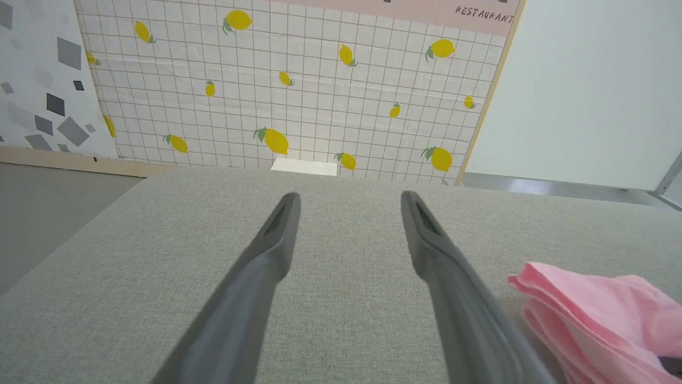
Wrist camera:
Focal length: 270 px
Prompt: Find the depth of the lemon-tile sheet @ (298, 93). Roughly is fine. Tell me briefly.
Response: The lemon-tile sheet @ (298, 93) sits about 0.82m away.

Prompt: Say which is nearer to the lens: the spot at pixel (479, 182) or the spot at pixel (259, 94). Tell me briefly.
Response: The spot at pixel (259, 94) is closer.

Prompt: how far away is the spot at pixel (122, 189) from the camera in this shot
Roughly is fine. Tell me briefly.
Response: Maybe 0.92m.

Prompt: Which has the lower depth value, the spot at pixel (596, 90) or the spot at pixel (121, 27)? Tell me briefly.
Response: The spot at pixel (121, 27) is closer to the camera.

Prompt: what is distance of the spot at pixel (213, 19) to the camera
Roughly is fine. Tell me briefly.
Response: 0.71m.

Prompt: Could you tell me how far apart the lemon-tile sheet @ (298, 93) and the spot at pixel (122, 189) really are? Roughly is fine. Tell me briefly.
Response: Just about 0.72m.

Prompt: What's the camera's distance to the spot at pixel (437, 46)? Roughly is fine. Tell me briefly.
Response: The spot at pixel (437, 46) sits about 0.76m away.

Prompt: Please estimate how far the spot at pixel (121, 27) lies from the spot at pixel (479, 182). Roughly is fine. Tell me briefly.
Response: About 1.42m apart.

